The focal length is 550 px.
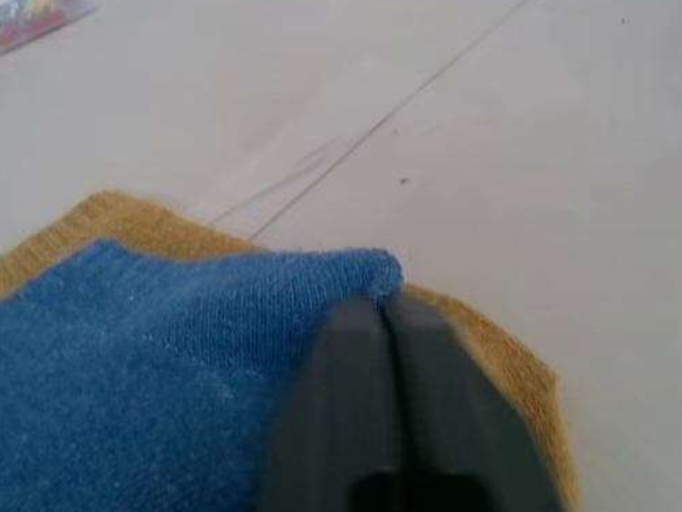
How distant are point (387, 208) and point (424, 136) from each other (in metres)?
0.029

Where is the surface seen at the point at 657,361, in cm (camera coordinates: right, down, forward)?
(6.2, 2.1, 10.5)

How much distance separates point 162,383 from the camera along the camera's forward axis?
9.7 cm

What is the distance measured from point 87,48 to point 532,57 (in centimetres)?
19.5

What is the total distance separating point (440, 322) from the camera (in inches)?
3.20

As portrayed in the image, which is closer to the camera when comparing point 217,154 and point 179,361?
point 179,361

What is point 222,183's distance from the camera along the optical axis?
0.159m

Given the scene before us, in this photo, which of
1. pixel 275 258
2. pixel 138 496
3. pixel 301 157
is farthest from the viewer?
pixel 301 157

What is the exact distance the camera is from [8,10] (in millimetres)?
259

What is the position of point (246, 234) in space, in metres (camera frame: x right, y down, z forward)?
(-0.025, -0.006, 0.145)

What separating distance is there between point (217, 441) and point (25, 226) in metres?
0.113

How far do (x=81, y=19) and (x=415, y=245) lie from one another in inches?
9.02

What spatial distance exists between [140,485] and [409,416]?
4.7 centimetres

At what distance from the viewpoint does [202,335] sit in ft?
0.336

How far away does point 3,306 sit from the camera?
125mm

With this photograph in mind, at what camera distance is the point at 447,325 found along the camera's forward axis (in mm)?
81

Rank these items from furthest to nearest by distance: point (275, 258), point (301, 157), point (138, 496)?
point (301, 157), point (275, 258), point (138, 496)

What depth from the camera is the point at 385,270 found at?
10.9 cm

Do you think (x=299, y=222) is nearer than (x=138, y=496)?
No

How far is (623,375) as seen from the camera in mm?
104

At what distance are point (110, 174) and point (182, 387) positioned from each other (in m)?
0.102

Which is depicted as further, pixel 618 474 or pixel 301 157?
pixel 301 157

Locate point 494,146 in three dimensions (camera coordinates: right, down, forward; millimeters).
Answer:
(43, -31, 155)
